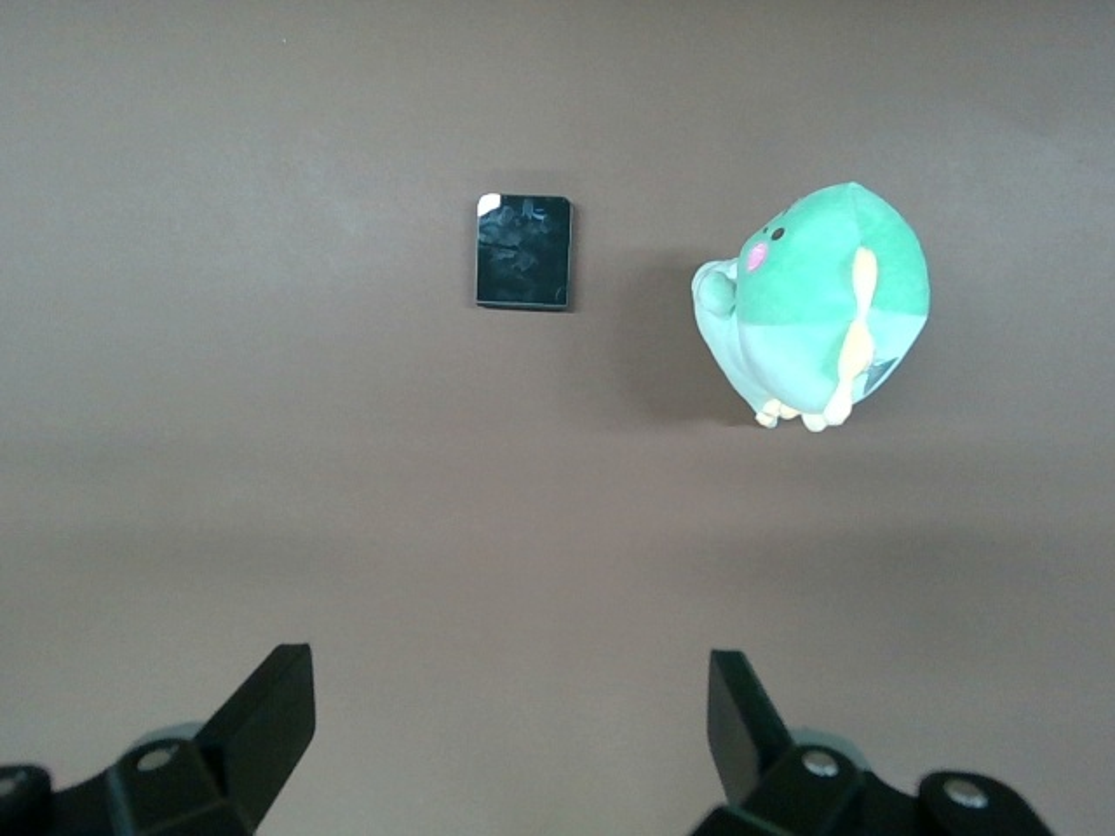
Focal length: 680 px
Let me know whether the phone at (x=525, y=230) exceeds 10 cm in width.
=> No
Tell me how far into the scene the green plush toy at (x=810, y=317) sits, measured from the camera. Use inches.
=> Roughly 13.9 in.
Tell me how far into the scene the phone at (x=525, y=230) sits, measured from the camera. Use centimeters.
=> Depth: 52.0 cm.
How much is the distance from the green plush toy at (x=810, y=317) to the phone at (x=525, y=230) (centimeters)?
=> Looks like 24.8 cm.
